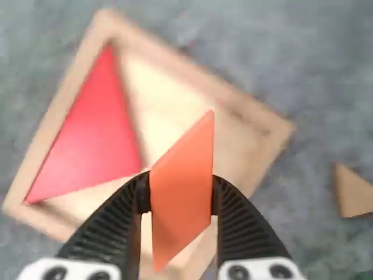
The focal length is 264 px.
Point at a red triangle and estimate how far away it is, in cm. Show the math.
Pixel: (93, 133)
Edge pixels: (64, 121), (142, 161)
Size in pixels = sqrt((142 - 64)^2 + (161 - 121)^2) = 88 px
True size ≈ 4.9 cm
Depth = focal length * true size / size in pixels = 264 * 4.9 / 88 = 14.7 cm
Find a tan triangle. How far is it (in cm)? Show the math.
Pixel: (352, 190)
Edge pixels: (353, 171), (353, 216)
Size in pixels = 216 - 171 = 45 px
True size ≈ 2.8 cm
Depth = focal length * true size / size in pixels = 264 * 2.8 / 45 = 16.4 cm
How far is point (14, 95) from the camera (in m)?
0.150
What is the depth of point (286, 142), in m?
0.159
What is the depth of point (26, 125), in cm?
15.4
